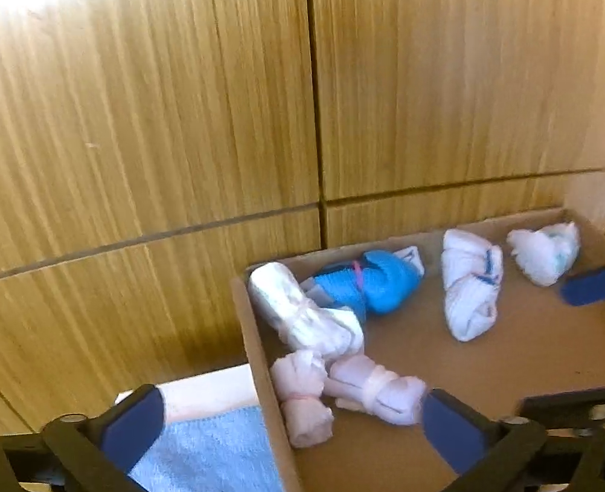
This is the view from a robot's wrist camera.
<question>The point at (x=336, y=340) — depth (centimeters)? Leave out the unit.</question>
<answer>27.5</answer>
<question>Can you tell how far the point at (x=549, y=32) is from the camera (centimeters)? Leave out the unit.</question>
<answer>28.5</answer>
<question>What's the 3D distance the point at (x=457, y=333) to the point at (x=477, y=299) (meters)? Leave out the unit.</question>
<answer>0.027</answer>
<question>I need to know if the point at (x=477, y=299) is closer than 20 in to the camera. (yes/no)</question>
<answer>Yes</answer>
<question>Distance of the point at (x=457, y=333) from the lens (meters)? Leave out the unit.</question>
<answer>0.292</answer>
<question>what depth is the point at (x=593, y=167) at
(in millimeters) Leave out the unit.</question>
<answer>370</answer>
